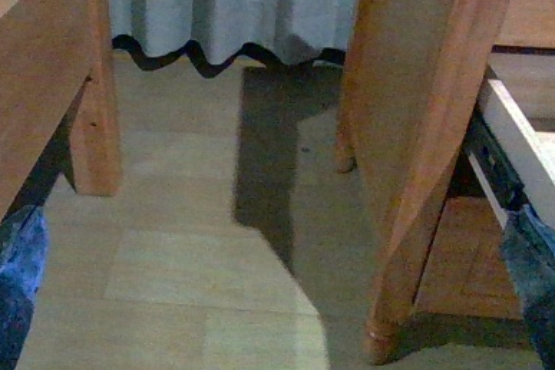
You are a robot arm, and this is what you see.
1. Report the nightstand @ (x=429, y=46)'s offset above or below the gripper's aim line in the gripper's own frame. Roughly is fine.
down 4 in
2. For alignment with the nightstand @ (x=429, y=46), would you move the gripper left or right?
right
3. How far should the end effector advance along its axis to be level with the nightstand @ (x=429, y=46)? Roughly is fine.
13 in
